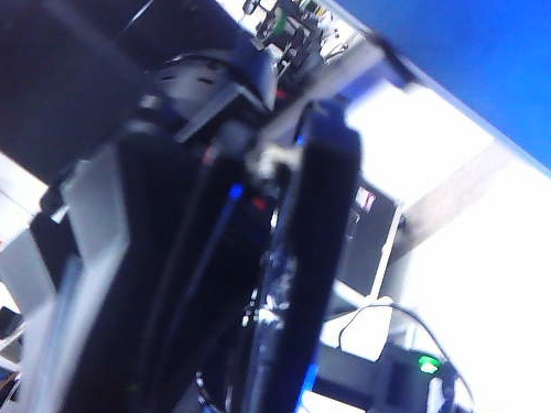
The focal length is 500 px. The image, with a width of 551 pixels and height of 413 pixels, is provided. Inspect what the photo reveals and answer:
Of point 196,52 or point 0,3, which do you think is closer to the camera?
point 0,3

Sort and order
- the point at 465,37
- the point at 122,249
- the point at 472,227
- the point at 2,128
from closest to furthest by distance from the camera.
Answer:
the point at 122,249 → the point at 2,128 → the point at 465,37 → the point at 472,227

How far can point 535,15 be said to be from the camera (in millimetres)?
408

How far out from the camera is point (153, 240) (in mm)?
115

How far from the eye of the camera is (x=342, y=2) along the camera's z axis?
0.435m

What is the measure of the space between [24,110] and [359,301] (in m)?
1.945

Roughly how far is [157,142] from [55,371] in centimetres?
5.4

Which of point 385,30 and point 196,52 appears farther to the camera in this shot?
point 385,30

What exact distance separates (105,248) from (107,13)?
0.111m

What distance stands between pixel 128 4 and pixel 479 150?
2.160m

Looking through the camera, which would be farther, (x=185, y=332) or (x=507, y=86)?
(x=507, y=86)

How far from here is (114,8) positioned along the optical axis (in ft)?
0.615

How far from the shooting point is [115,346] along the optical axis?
0.348 ft

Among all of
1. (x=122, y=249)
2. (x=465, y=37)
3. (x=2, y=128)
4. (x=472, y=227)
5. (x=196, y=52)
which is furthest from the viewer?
(x=472, y=227)

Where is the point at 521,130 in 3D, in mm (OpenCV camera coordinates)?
(236, -73, 475)

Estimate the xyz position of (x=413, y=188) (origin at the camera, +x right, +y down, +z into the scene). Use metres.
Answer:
(0.684, -0.087, 2.466)

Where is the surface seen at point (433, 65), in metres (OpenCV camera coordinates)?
(0.144, -0.129, 0.451)

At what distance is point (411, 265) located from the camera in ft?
6.903

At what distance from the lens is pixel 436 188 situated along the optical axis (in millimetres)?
2280

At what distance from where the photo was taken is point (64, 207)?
0.481 ft

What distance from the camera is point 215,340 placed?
0.125 meters

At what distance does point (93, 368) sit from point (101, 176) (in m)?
0.043
